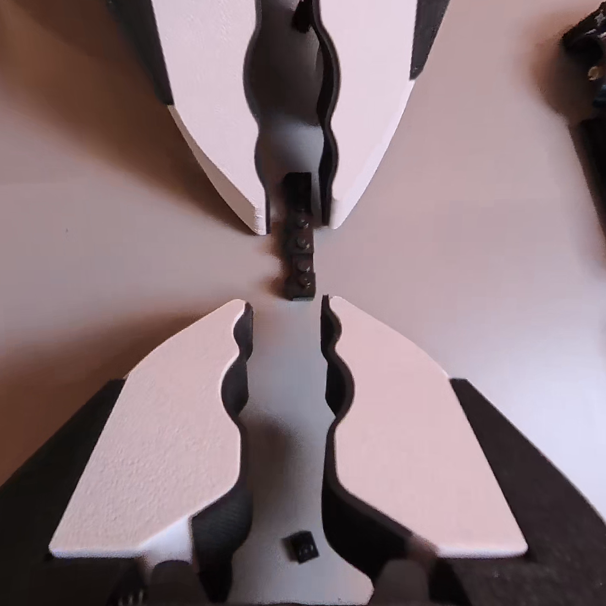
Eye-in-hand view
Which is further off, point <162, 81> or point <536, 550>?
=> Point <162, 81>
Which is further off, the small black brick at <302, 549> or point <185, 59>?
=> The small black brick at <302, 549>
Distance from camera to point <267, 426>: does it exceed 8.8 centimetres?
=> Yes
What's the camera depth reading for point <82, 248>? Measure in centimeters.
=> 16.9 centimetres
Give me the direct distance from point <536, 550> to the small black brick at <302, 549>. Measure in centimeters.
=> 10.4 centimetres
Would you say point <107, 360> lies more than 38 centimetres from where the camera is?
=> No
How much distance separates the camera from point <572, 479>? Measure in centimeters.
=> 16.4 centimetres
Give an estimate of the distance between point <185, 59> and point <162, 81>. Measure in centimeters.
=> 0.9 centimetres
